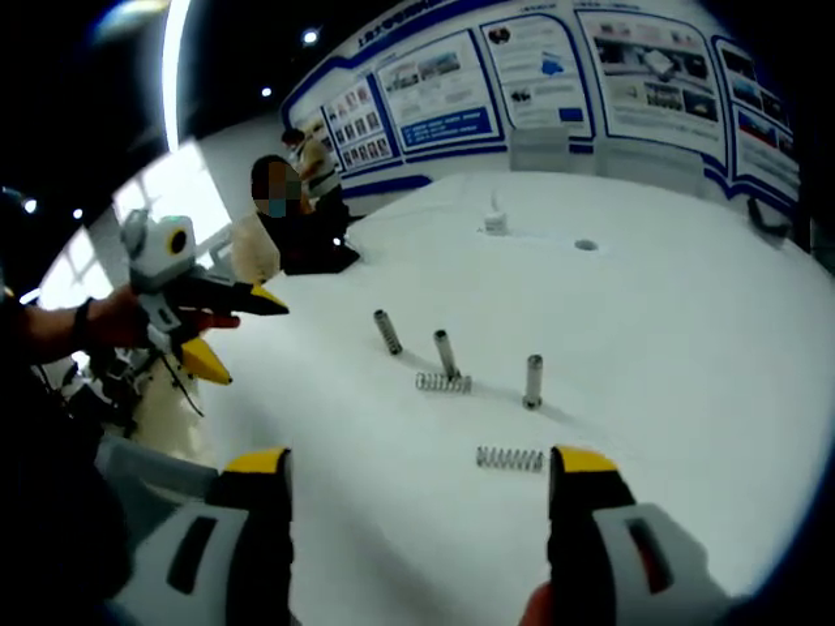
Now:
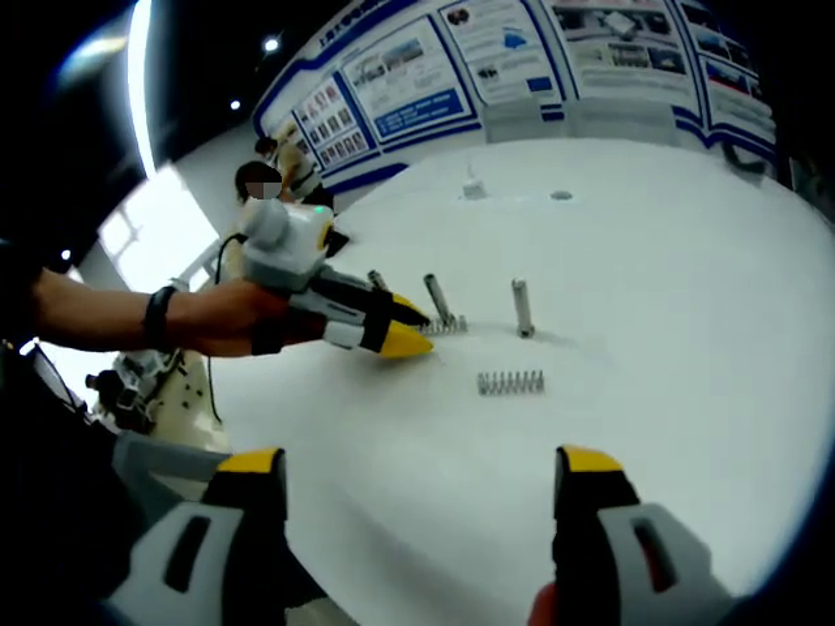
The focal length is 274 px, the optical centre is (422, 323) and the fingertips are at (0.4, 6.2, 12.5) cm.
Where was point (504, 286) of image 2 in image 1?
[517, 349]
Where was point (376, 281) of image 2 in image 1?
[383, 321]
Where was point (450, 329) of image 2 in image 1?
[454, 387]
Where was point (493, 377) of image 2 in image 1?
[492, 451]
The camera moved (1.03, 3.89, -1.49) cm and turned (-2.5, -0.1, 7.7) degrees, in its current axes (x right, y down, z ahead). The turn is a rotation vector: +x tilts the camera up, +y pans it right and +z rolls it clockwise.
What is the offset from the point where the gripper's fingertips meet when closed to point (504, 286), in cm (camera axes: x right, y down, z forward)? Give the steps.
Match in image 1: (517, 349)
Lens distortion: too large to triangulate
Depth by eye ≈ 28.9 cm
Right of the camera ≈ 9.0 cm
Down from the camera ≈ -4.1 cm
Offset = (right, down, depth) − fingertips = (9.0, -4.1, 28.9) − (0.4, 6.2, 12.5) = (8.6, -10.3, 16.4) cm
Would the fingertips close on that exact spot? no
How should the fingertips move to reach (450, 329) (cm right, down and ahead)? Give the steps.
Match in image 1: (454, 387)
Lens distortion: small
With the camera's turn undone = (454, 387) rotated by (2.5, 0.1, -7.7) degrees = (462, 370)
Disparity in y = 370 − 329 = 41 px
Pixels from centre = 370 − 323 = 47 px
Depth = (focal length × move down − pixels from centre × move ahead) / disparity = (274 × 3.89 − 47 × (-1.49)) / 41 = (1065.86 − (-70.03)) / 41 = 1135.89 / 41 = 27.7 cm
Right of the camera = (x − centre x) × depth / focal length = (450 − 422) × 27.7 / 274 = 2.8 cm
Down from the camera = (y − centre y) × depth / focal length = (329 − 323) × 27.7 / 274 = 0.6 cm
Offset = (right, down, depth) − fingertips = (2.8, 0.6, 27.7) − (0.4, 6.2, 12.5) = (2.4, -5.6, 15.2) cm
Would the fingertips close on that exact spot? no
